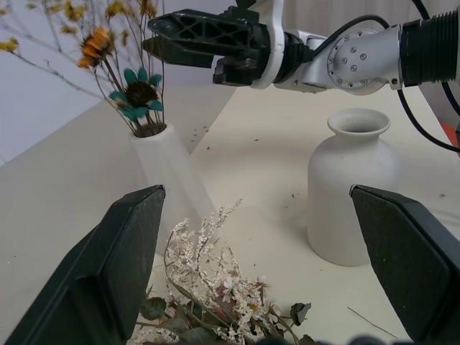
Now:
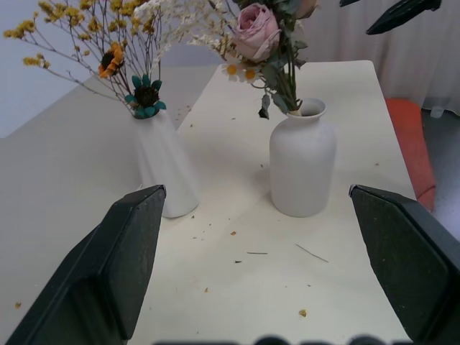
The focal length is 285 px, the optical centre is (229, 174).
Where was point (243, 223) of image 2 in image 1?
[271, 270]
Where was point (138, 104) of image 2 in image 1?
moved
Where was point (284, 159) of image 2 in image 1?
[329, 189]
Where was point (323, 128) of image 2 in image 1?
[382, 148]
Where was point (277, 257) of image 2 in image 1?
[319, 321]
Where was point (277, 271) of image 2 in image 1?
hidden
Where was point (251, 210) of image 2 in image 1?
[281, 252]
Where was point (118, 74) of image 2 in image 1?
moved
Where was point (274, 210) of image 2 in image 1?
[311, 252]
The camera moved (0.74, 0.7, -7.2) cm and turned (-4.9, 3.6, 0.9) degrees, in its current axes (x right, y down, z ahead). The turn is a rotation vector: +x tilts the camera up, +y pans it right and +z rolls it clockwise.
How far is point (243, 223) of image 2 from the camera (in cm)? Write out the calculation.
Same point in image 1: (271, 270)
Lens distortion: small
With the camera's turn undone = (271, 270) rotated by (4.9, -3.6, -0.9) degrees = (253, 242)
Parallax in y = 242 − 223 = 19 px
Pixels from centre = 242 − 174 = 68 px
Depth = (focal length × move down − pixels from centre × move ahead) / parallax = (285 × 0.7 − 68 × (-7.2)) / 19 = (199.5 − (-489.6)) / 19 = 689.1 / 19 = 36.3 cm
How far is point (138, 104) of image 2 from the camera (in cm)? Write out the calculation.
Same point in image 1: it moved, so can't triangulate
Depth ≈ 30.2 cm
